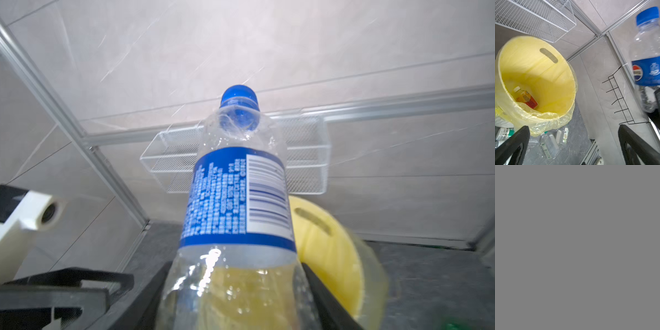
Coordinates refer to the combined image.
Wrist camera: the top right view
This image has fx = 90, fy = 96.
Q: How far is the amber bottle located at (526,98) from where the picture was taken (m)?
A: About 0.448 meters.
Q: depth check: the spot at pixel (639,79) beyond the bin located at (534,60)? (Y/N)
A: N
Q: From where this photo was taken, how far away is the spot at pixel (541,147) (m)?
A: The spot at pixel (541,147) sits about 0.483 meters away.
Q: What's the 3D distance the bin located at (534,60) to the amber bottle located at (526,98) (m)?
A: Roughly 0.185 meters.
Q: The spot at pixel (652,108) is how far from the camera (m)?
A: It's about 0.163 meters away.
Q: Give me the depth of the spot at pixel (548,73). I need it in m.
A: 0.447 meters, roughly.
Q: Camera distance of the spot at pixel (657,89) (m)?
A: Somewhere near 0.145 meters.
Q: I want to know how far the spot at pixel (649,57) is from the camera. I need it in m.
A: The camera is 0.141 meters from the spot at pixel (649,57).
